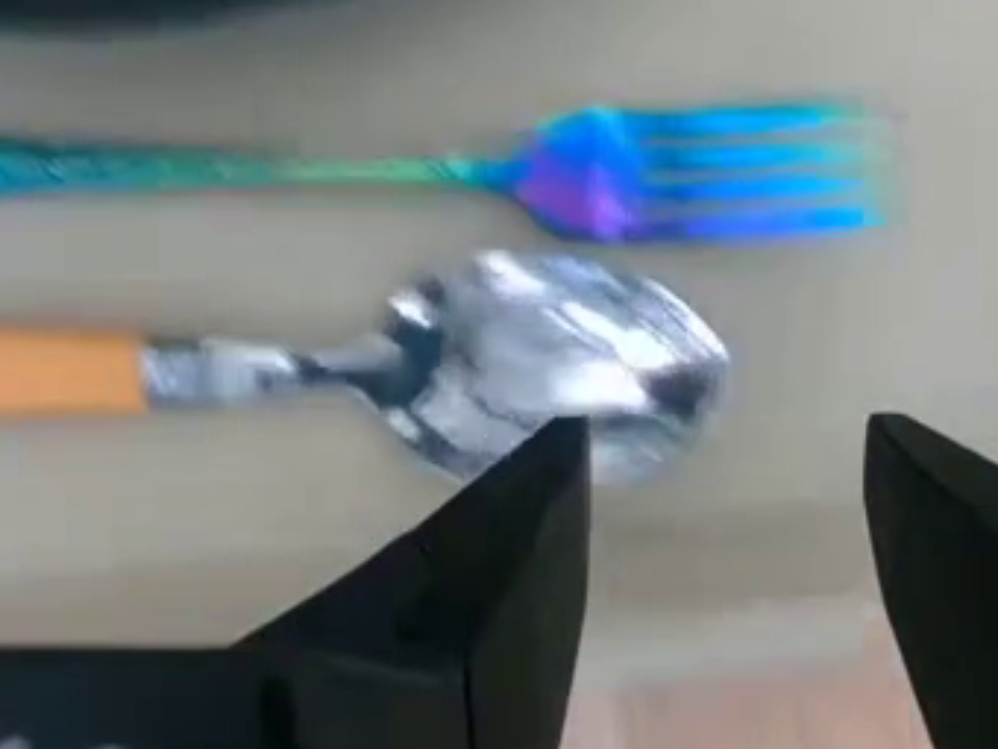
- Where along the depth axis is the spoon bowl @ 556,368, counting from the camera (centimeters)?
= 17.2
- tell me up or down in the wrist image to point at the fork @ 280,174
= up
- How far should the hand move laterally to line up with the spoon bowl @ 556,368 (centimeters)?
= 2.5 left
